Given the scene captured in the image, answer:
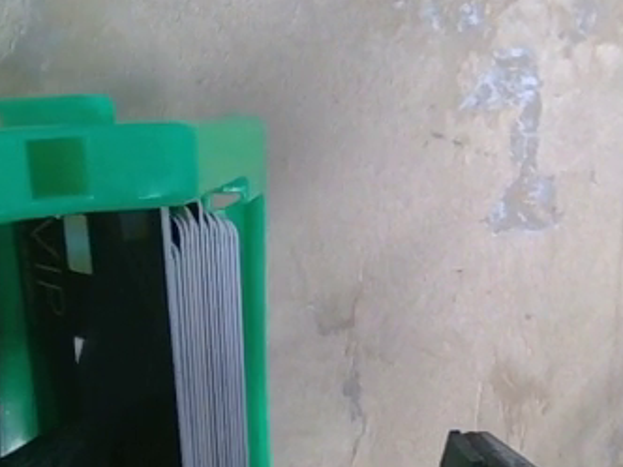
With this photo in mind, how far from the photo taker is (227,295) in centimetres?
12.4

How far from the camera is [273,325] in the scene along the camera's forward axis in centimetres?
20.6

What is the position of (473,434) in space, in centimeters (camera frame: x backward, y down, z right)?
(-14.0, 3.6, 2.9)

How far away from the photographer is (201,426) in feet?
0.399

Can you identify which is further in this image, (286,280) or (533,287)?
(533,287)

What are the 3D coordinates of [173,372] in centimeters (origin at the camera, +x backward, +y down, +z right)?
(-11.8, 2.1, -2.0)

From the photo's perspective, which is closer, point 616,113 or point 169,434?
point 169,434

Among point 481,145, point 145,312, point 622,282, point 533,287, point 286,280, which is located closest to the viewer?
point 145,312

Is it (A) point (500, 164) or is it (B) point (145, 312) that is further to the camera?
(A) point (500, 164)

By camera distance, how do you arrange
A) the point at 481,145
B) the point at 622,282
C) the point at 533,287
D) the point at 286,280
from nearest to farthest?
1. the point at 286,280
2. the point at 481,145
3. the point at 533,287
4. the point at 622,282

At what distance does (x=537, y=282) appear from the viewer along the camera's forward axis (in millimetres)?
262

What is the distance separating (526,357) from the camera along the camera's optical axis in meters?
0.264

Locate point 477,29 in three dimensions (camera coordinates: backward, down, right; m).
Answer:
(-0.232, -0.057, 0.047)

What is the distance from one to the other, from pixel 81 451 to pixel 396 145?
0.125 metres

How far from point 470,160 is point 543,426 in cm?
10.2

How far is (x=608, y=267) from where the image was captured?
0.924 ft

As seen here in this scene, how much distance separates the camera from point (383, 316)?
0.744ft

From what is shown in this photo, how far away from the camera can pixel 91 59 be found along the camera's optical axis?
173mm

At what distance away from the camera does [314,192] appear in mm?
209

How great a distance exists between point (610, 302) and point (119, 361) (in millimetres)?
209

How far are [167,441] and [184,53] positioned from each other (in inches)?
3.75

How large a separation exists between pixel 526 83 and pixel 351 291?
8.4 cm

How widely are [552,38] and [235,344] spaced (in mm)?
168
